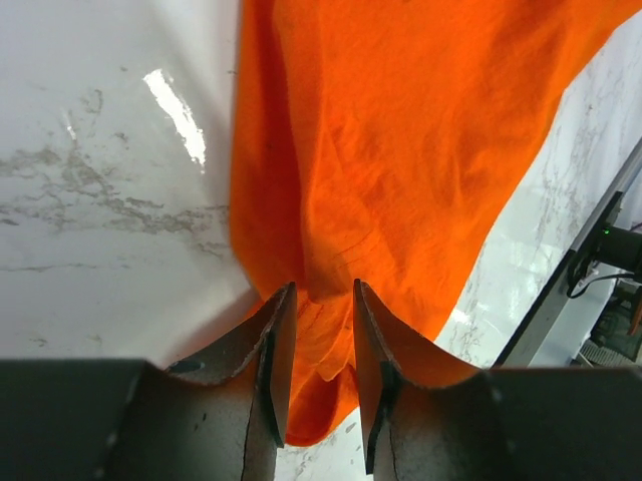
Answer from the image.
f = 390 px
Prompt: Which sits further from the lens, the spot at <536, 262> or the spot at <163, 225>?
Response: The spot at <536, 262>

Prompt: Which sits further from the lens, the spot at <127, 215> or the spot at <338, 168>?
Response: The spot at <338, 168>

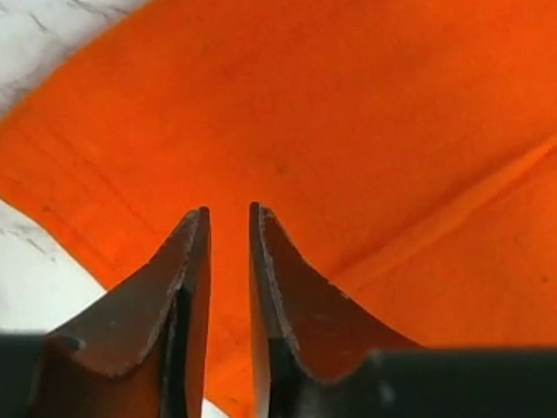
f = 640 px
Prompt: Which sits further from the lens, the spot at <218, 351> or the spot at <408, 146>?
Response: The spot at <218, 351>

